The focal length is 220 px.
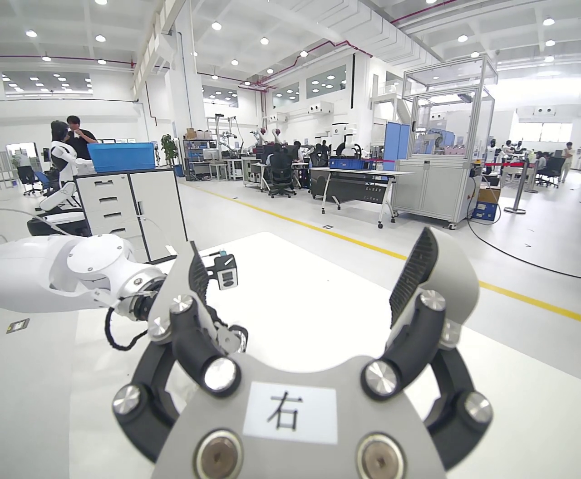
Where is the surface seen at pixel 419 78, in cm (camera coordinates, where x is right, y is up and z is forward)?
(169.9, 196.3, 280.3)

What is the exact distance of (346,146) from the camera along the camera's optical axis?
4057 mm

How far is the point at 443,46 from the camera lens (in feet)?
16.021

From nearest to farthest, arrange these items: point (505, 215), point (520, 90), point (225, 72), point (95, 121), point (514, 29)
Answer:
point (505, 215) < point (514, 29) < point (520, 90) < point (95, 121) < point (225, 72)

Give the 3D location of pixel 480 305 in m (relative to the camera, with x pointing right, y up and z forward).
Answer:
(1.245, -0.539, 1.362)

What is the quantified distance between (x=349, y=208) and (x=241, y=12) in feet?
14.024

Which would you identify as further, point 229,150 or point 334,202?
point 229,150

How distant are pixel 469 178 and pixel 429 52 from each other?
4.732 meters

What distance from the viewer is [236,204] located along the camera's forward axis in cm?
425.6

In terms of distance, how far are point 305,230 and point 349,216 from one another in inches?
33.08

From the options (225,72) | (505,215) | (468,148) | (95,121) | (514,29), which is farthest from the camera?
(225,72)

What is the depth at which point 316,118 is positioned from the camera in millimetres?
6372

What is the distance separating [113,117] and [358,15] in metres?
6.219

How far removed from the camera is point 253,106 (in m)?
6.788

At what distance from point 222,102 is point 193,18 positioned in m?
2.327

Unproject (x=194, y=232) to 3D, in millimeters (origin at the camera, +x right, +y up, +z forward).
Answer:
(-1329, -105, 2914)

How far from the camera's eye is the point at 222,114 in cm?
624.4

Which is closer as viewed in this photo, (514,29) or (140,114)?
(514,29)

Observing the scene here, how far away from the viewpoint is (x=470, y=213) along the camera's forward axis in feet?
9.227

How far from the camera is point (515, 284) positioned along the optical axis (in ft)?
4.983

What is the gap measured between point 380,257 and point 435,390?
188.7cm

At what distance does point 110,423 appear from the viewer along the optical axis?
0.262 meters
